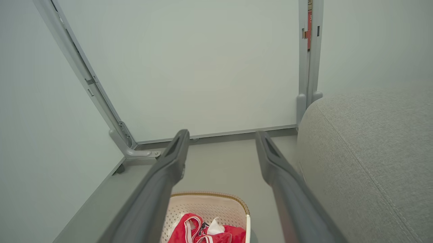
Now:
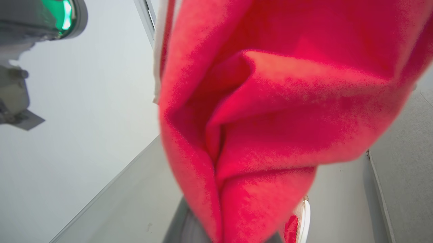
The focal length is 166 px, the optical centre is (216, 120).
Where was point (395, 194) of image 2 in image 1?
[315, 190]
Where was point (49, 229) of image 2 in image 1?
out of view
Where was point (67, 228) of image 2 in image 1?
out of view
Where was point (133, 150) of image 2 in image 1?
[76, 204]
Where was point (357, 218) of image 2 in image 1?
hidden
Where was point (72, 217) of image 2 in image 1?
out of view
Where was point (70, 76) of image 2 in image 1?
out of view
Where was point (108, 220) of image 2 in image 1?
out of view
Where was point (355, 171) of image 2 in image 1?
hidden
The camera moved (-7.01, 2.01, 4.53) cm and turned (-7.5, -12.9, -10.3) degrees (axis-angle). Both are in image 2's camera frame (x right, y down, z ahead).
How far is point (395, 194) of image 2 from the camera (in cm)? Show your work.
Match in image 1: (315, 190)
Lens distortion: too large to triangulate
Estimated depth ≈ 32.3 cm
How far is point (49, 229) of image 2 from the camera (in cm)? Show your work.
Match in image 1: out of view, so can't triangulate
Estimated depth ≈ 49.6 cm
